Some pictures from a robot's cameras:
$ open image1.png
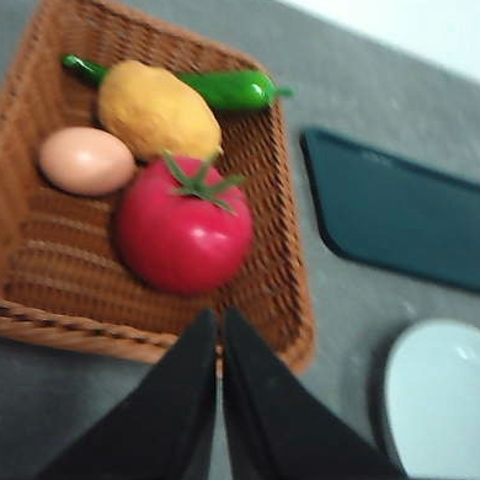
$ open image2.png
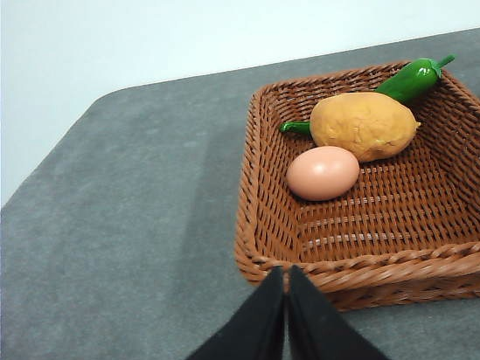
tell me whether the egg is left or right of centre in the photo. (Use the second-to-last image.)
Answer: left
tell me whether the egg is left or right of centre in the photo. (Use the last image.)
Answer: right
